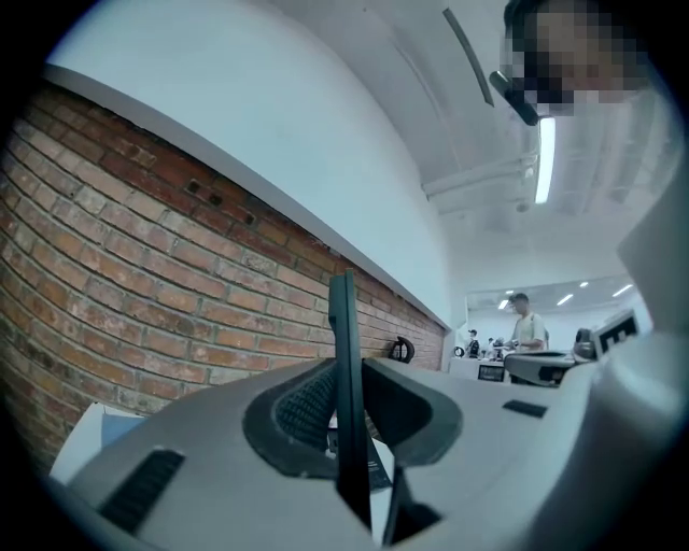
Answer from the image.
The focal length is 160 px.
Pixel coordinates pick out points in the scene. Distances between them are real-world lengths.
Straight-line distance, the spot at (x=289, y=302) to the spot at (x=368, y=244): 0.39 metres.
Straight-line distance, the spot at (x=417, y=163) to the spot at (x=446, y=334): 2.52 metres.
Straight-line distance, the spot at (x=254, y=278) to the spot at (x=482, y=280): 3.10 metres.
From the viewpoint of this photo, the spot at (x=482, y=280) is 2.23 metres away.
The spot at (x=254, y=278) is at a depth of 0.45 metres.
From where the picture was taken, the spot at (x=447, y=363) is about 2.08 metres away.
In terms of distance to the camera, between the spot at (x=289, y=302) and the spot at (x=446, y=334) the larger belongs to the spot at (x=446, y=334).
